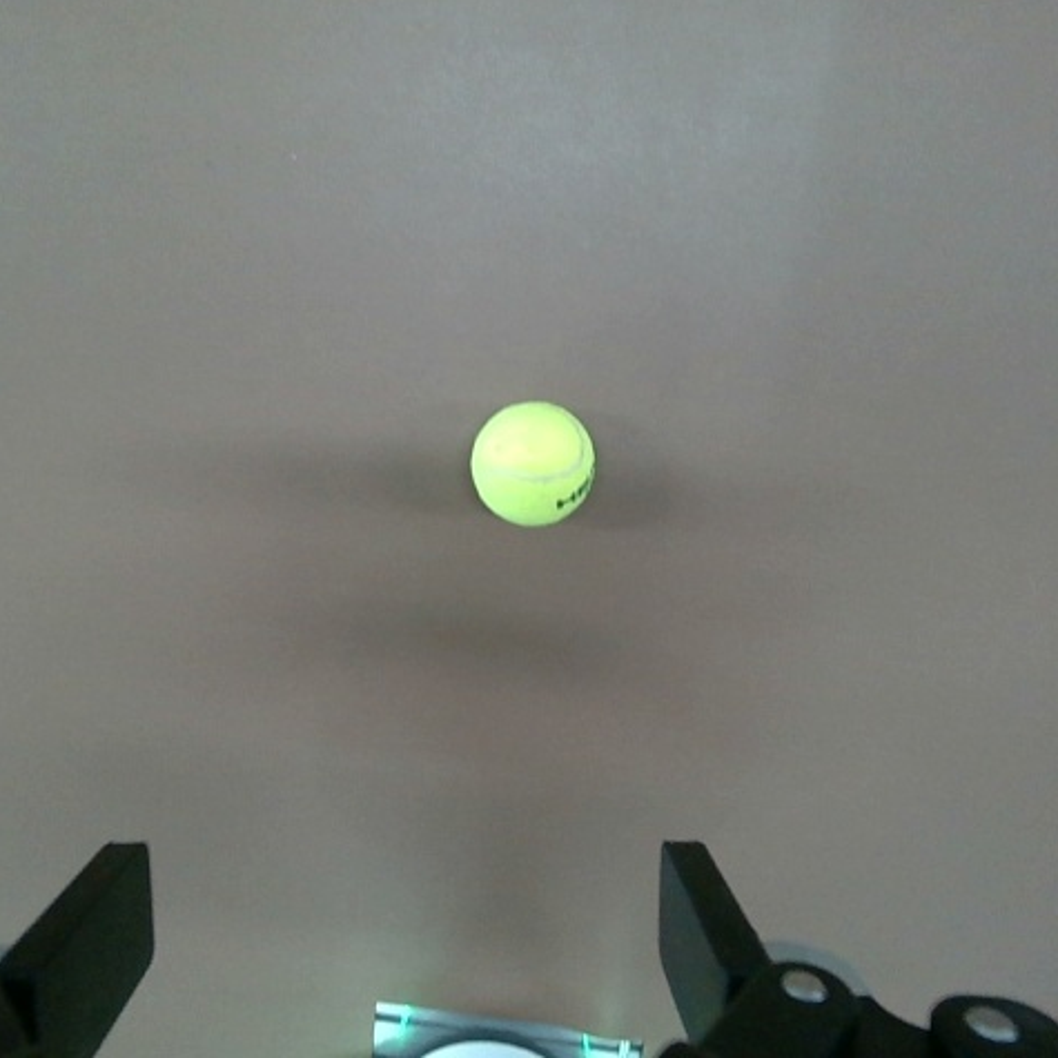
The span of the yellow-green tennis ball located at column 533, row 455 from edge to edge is 6.3 cm.
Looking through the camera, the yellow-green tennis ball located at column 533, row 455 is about 43.5 cm away.
